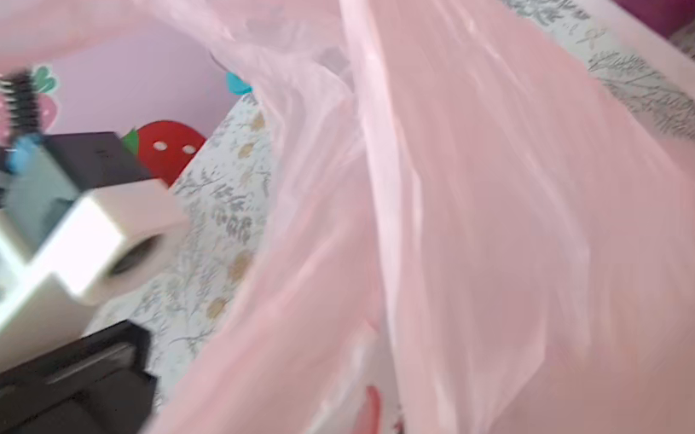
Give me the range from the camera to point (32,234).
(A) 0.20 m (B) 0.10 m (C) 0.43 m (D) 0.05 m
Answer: A
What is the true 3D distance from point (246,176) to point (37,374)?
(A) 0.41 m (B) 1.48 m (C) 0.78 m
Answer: A
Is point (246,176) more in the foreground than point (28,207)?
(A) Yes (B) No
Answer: B
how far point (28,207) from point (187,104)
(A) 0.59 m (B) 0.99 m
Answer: A
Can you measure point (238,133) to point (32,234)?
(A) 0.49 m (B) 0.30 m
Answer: A
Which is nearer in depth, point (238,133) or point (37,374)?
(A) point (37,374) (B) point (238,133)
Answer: A
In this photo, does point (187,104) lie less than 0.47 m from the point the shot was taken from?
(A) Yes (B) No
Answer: B
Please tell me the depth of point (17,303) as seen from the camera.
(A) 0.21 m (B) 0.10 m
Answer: A
